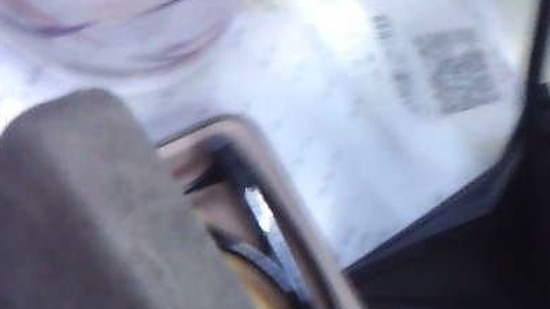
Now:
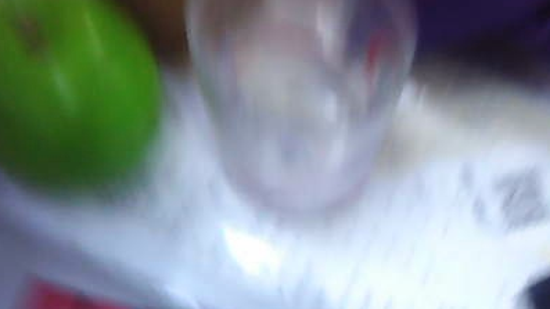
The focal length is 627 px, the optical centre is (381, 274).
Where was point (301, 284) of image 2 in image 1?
hidden
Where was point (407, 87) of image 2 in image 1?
out of view
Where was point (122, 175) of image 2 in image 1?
out of view
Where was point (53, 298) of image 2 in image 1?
out of view
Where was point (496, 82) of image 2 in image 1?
out of view
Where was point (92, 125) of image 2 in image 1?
out of view
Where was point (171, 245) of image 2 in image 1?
out of view
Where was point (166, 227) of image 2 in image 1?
out of view
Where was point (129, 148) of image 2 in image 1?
out of view
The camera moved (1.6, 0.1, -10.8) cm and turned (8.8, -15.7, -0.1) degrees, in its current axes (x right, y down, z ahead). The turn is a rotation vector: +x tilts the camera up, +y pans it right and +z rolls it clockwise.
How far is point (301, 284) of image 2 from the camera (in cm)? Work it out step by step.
Same point in image 1: hidden, so can't triangulate
Estimated depth ~ 29.4 cm
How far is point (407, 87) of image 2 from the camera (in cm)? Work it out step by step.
Same point in image 1: out of view, so can't triangulate
Estimated depth ~ 33.0 cm
